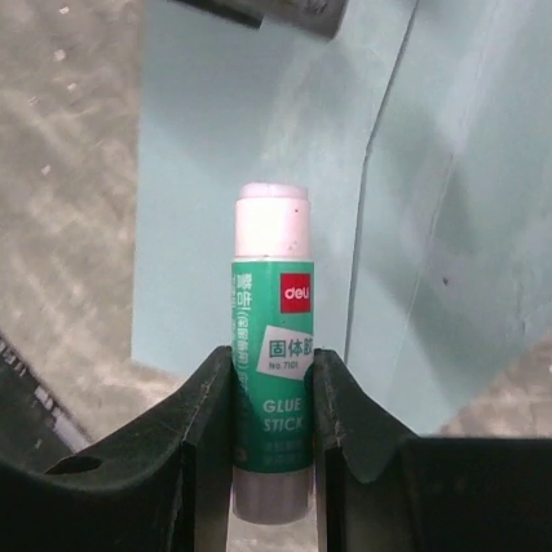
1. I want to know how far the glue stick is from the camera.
126 mm
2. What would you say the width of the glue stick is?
18 mm
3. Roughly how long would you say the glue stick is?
75 mm
